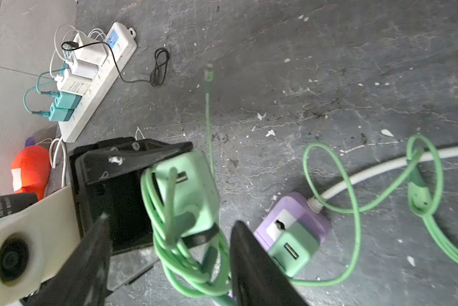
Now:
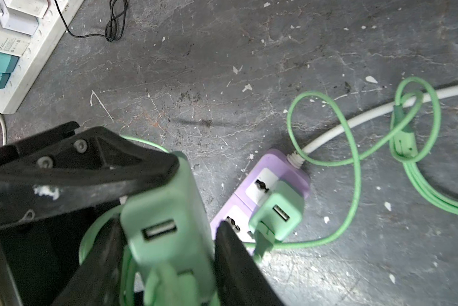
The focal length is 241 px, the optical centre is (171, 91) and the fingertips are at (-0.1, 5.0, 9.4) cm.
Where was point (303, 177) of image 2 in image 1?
[320, 222]
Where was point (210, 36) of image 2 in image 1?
[237, 85]
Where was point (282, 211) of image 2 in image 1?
[292, 249]
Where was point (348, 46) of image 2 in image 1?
[363, 100]
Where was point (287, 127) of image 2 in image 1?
[305, 173]
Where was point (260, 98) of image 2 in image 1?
[282, 143]
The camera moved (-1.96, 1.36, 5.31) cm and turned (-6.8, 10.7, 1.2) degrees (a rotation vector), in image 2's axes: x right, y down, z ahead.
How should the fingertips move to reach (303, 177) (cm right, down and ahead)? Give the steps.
Same point in image 1: (320, 222)
Lens distortion: small
Corrected for the turn = (320, 222) rotated by (6.8, -10.7, -1.2) degrees = (260, 175)
Parallax in x = 260 − 303 = -43 px
Pixels from centre = 260 − 171 = 89 px
Depth = (focal length × move right − pixels from centre × move ahead) / parallax = (241 × (-1.96) − 89 × 5.31) / (-43) = (-472.36 − 472.59) / (-43) = -944.95 / (-43) = 22.0 cm
Right of the camera ≈ 12.2 cm
Down from the camera ≈ 7.4 cm
From the fingertips = (right, down, depth) − fingertips = (12.2, 7.4, 22.0) − (-0.1, 5.0, 9.4) = (12.3, 2.4, 12.6) cm
Between the fingers? no
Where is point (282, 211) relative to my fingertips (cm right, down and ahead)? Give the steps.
Same point in image 1: (292, 249)
Lens distortion: small
Corrected for the turn = (292, 249) rotated by (6.8, -10.7, -1.2) degrees = (237, 200)
Parallax in x = 237 − 282 = -45 px
Pixels from centre = 237 − 171 = 66 px
Depth = (focal length × move right − pixels from centre × move ahead) / parallax = (241 × (-1.96) − 66 × 5.31) / (-45) = (-472.36 − 350.46) / (-45) = -822.82 / (-45) = 18.3 cm
Right of the camera ≈ 8.5 cm
Down from the camera ≈ 8.5 cm
From the fingertips = (right, down, depth) − fingertips = (8.5, 8.5, 18.3) − (-0.1, 5.0, 9.4) = (8.6, 3.5, 8.9) cm
Between the fingers? no
